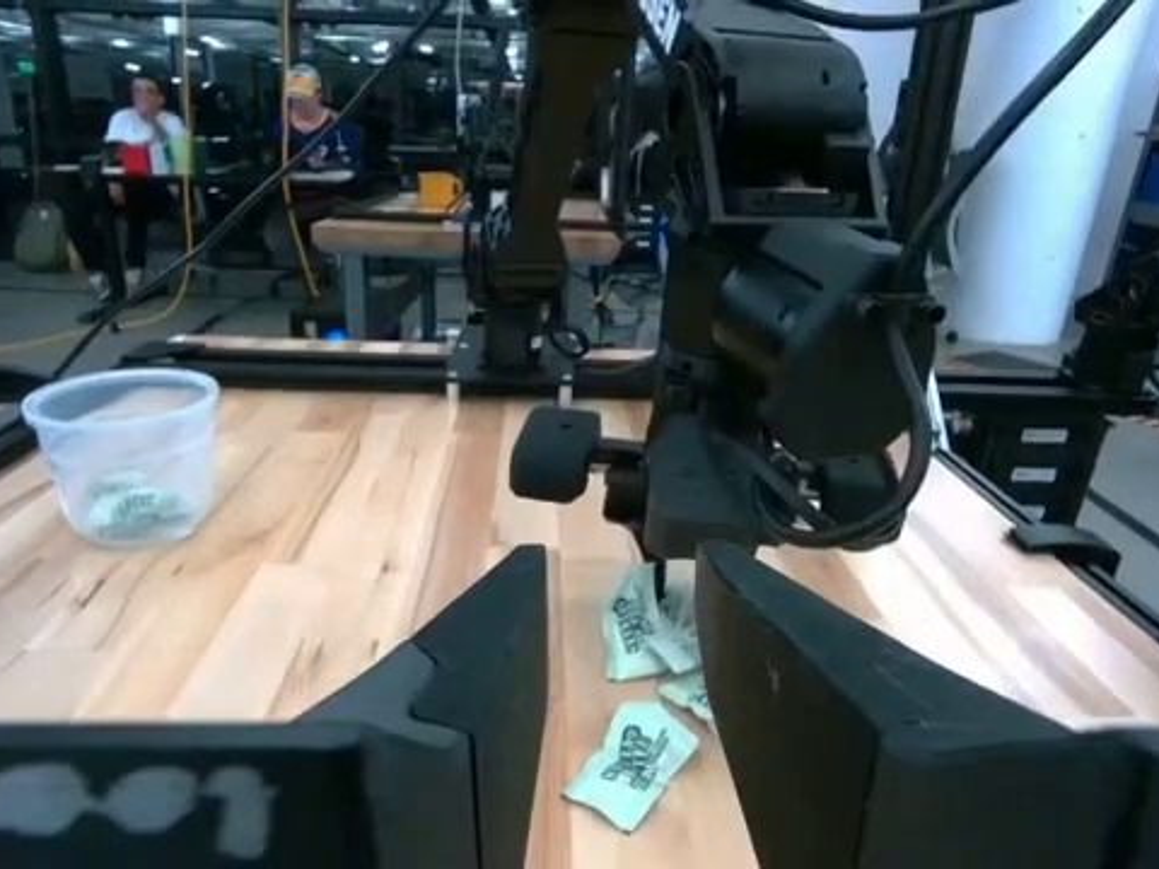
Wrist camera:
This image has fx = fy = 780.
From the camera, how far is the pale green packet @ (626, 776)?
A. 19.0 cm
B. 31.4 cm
B.

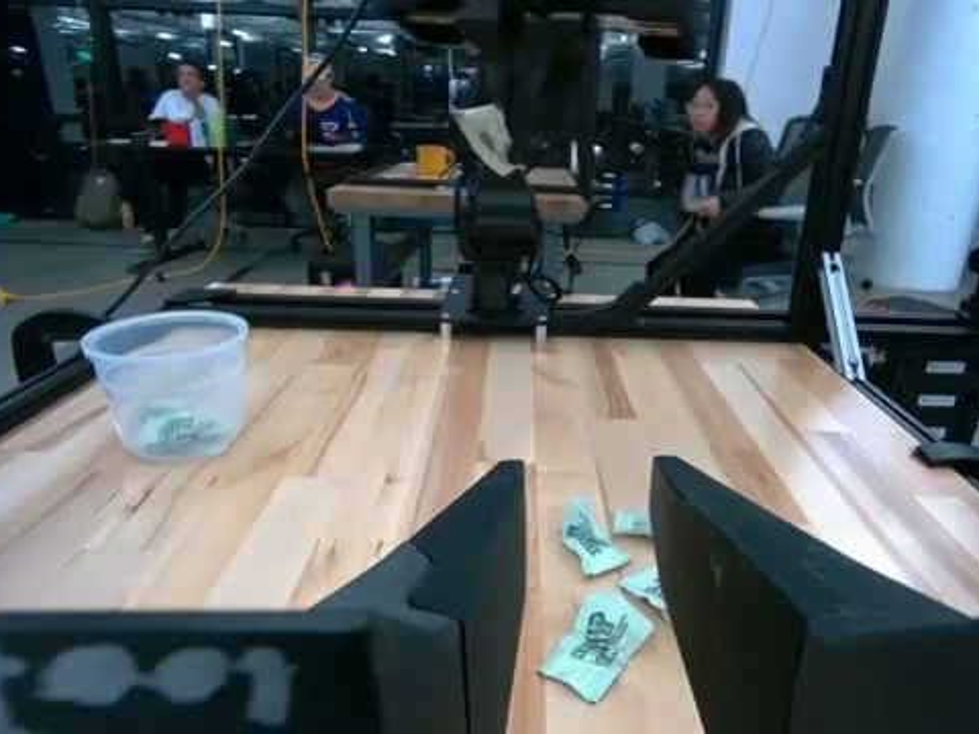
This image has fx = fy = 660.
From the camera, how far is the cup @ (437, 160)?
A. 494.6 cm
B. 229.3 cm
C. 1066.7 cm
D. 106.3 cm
B.

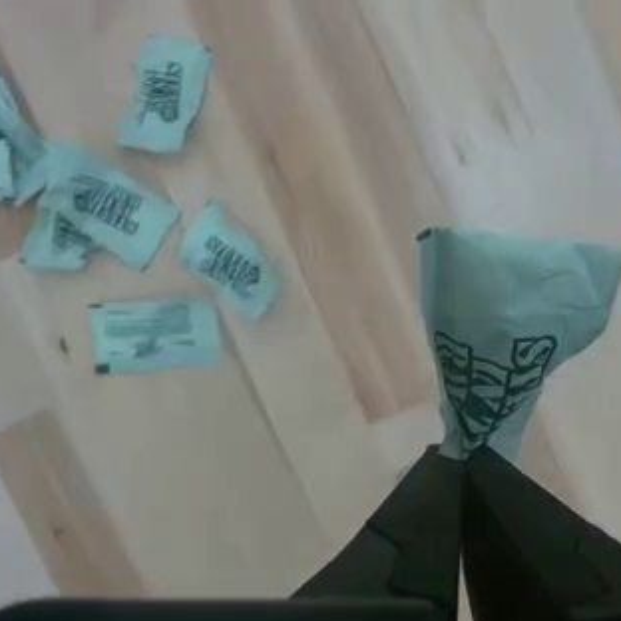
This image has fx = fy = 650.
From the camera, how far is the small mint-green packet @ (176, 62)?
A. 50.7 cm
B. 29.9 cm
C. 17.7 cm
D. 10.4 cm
B.

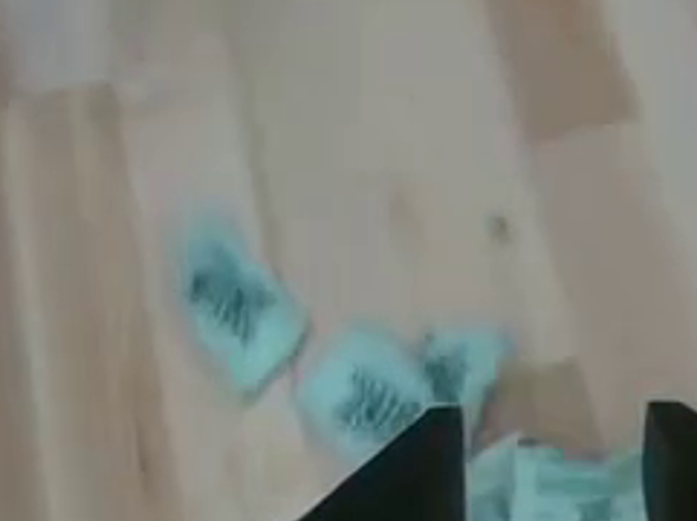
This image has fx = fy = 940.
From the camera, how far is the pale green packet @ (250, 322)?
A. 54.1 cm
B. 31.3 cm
B.

